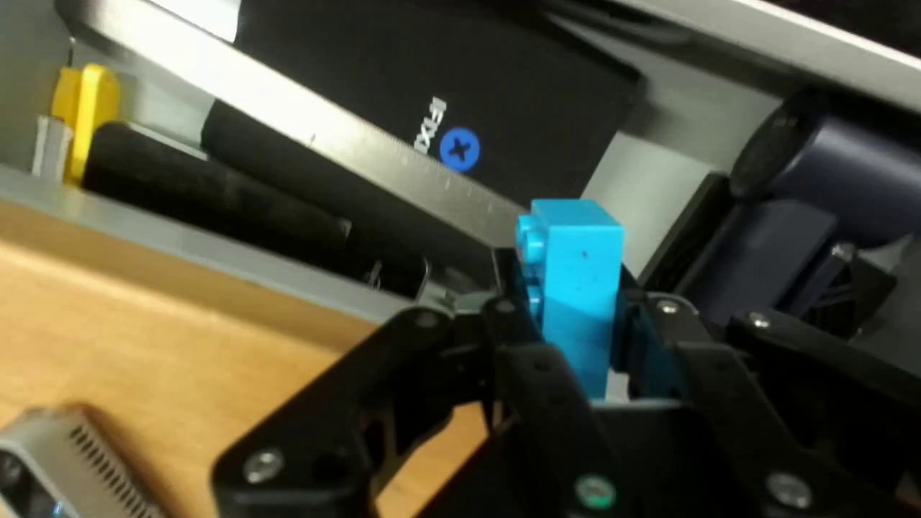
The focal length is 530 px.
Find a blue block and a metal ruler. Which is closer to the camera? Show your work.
Blue block: at (583, 302), depth ≈ 14.5 cm
Metal ruler: at (309, 125), depth ≈ 28.4 cm
Comparison: 14.5 < 28.4
Closer: blue block
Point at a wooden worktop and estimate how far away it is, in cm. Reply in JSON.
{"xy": [165, 345], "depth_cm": 18.9}
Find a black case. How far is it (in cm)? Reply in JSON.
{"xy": [482, 80], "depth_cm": 27.6}
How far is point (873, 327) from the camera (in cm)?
30.2
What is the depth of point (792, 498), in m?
0.067
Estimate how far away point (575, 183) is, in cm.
28.4
